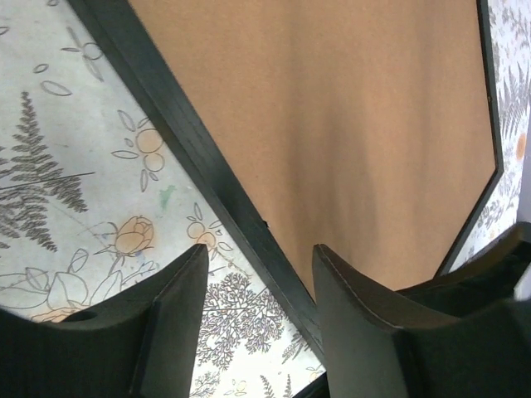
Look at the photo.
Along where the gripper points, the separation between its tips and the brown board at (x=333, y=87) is 0.116 m.
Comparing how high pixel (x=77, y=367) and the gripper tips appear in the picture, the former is lower.
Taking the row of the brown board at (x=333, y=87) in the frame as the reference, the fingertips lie below it.
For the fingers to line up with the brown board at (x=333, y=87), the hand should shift 0.044 m right.
